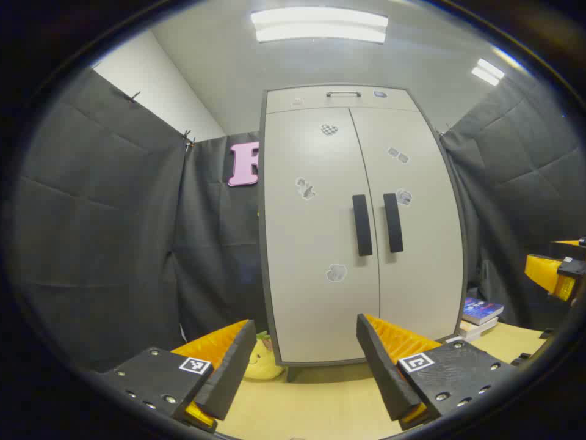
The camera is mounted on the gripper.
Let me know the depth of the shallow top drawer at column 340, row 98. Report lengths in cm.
53.1 cm

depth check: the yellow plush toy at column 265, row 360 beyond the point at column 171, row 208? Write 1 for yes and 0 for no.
0

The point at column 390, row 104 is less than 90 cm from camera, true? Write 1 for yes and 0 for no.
1

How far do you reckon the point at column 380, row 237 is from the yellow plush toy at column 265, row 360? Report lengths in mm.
568 mm

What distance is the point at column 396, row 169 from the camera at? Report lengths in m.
0.453 m

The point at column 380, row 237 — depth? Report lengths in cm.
43.1 cm

